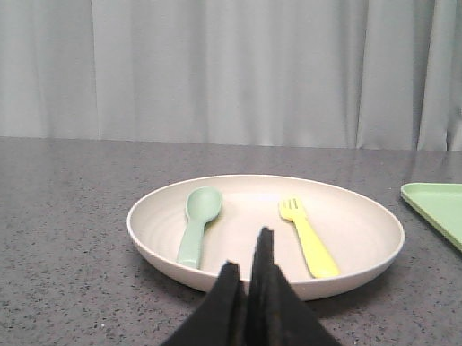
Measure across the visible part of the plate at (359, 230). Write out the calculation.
True size ≈ 20.9 cm
Edge pixels: (127, 223), (401, 247)
Size in the image = √((401 - 127)² + (247 - 223)²) = 275 px
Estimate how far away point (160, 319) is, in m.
0.280
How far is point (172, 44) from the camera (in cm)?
70.8
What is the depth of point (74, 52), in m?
0.703
